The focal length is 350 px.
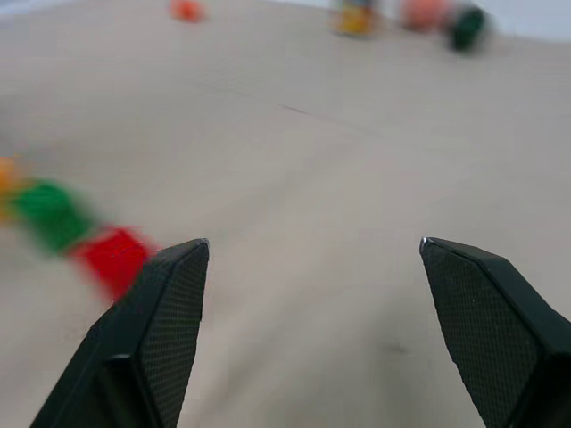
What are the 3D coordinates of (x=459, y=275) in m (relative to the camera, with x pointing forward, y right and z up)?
(0.080, 0.040, -0.014)

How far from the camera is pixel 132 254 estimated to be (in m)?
0.17

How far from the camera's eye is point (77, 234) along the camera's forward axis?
0.716 feet

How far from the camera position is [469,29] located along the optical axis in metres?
0.46

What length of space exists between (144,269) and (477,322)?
0.07 metres

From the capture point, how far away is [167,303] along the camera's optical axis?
0.07m

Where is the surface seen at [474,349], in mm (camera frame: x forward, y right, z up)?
(74, 40, -29)

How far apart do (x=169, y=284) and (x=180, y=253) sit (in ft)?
0.04

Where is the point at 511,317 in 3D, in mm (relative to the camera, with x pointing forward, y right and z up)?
(62, 41, -19)

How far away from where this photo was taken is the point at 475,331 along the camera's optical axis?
0.07m

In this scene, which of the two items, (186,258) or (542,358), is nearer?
(542,358)

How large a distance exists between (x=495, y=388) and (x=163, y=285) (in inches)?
2.60

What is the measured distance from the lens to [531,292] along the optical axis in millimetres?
66

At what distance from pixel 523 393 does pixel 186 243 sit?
7.7 cm

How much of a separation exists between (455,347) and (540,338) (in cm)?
2.7

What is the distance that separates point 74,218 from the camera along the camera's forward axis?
0.703 feet

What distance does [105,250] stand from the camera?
16.9cm

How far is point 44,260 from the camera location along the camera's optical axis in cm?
20.7

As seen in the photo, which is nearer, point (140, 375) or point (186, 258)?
point (140, 375)
